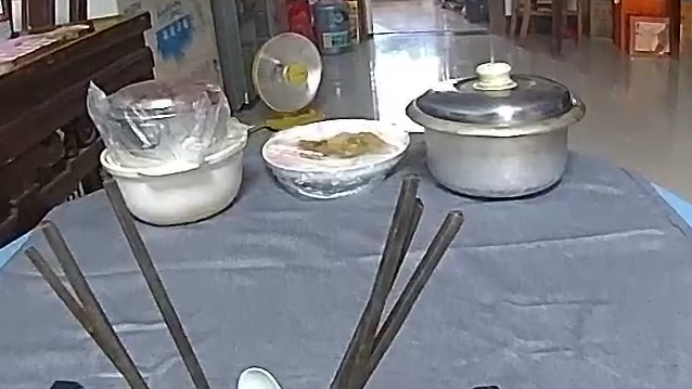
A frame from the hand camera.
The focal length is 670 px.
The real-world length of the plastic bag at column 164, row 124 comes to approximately 16 cm.
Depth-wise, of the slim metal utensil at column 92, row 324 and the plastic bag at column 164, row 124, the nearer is the slim metal utensil.
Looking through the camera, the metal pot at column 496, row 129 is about 71 cm away.
